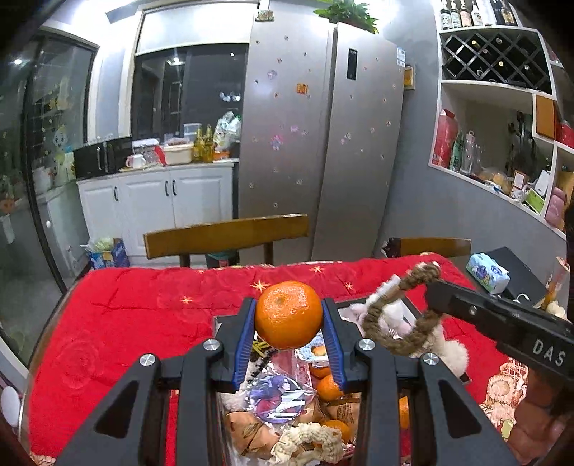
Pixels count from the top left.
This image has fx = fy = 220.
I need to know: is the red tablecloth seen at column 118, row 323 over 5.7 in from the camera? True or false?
True
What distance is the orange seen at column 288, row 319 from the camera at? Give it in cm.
10.1 cm
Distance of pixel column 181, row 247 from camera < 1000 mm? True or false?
True
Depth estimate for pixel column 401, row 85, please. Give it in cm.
90.5 cm
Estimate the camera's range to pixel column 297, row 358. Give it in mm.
228 mm
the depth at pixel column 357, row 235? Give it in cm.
136.0 cm
